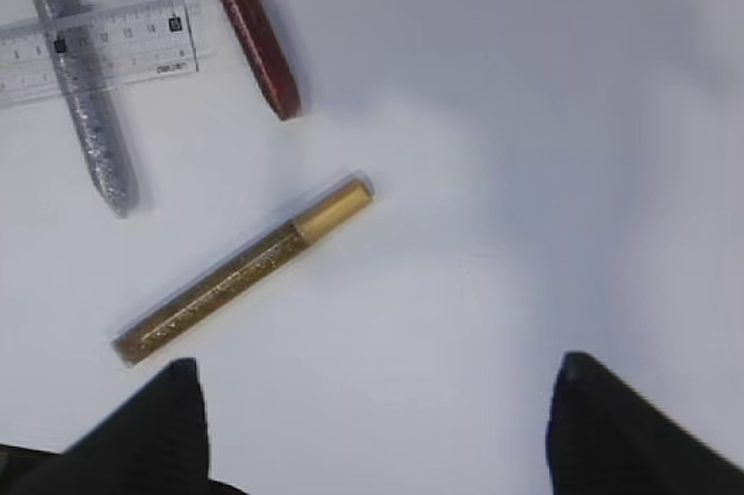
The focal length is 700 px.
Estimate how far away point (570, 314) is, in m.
0.293
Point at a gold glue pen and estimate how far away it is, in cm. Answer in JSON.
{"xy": [233, 276], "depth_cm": 29.1}
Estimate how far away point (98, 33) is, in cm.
27.4
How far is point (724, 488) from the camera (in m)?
0.078
